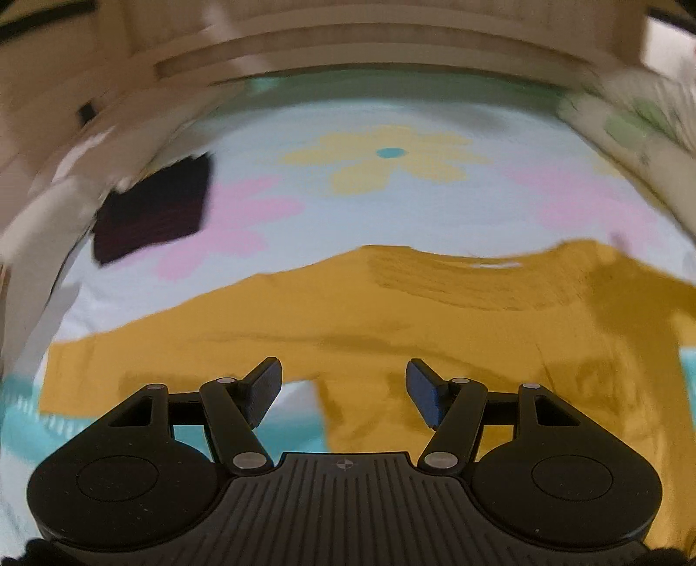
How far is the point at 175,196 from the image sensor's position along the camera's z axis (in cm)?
40.2

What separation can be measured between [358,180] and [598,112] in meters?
0.609

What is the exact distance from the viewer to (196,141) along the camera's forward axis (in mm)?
549

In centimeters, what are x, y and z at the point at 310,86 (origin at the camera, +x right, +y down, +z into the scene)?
(-9.7, -52.1, 68.9)

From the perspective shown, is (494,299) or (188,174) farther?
(188,174)

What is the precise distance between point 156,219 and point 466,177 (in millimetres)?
423

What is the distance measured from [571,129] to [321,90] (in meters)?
0.614

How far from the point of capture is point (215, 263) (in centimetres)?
31.5

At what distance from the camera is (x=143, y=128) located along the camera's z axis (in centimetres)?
51.3

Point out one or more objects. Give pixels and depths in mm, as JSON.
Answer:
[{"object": "beige wooden headboard", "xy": [370, 44], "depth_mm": 705}, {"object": "flowered bedsheet", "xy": [392, 209], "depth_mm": 355}, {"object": "folded dark maroon garment", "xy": [152, 213], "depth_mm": 380}]

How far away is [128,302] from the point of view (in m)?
0.288

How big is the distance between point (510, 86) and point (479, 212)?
69.2 centimetres

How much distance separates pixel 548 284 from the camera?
268 millimetres

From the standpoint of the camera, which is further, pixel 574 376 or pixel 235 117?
pixel 235 117

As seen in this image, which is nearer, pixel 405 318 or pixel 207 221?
pixel 405 318

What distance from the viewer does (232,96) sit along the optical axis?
0.710 metres

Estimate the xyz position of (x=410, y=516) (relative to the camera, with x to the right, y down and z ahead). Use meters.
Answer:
(0.011, 0.039, 0.046)

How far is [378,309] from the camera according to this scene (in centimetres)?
26.4
